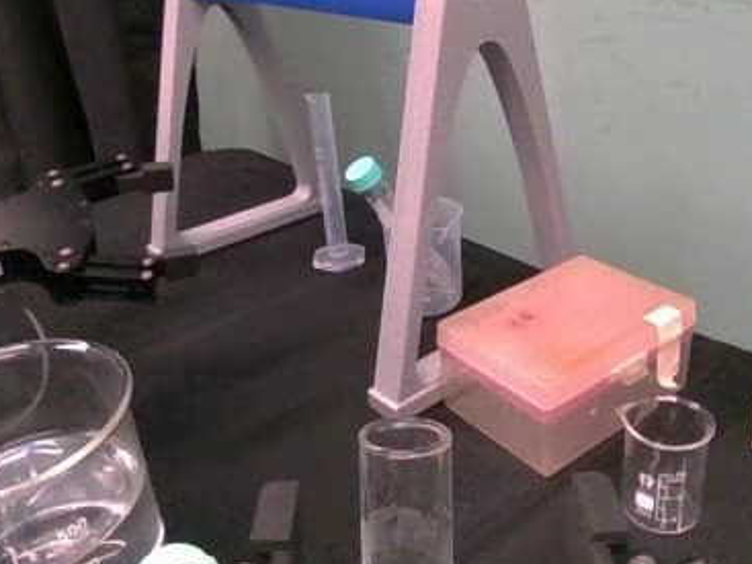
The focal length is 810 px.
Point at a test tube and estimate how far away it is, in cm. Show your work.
Location: (337, 257)
Edges: (332, 119), (338, 270)
Apparent size = sqrt((338 - 332)**2 + (270 - 119)**2) = 151 px
Real size ~ 11.6 cm
Depth = focal length * real size / apparent size = 810 * 11.6 / 151 = 62.2 cm
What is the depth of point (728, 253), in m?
0.772
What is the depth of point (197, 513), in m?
0.394
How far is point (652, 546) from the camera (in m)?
0.353
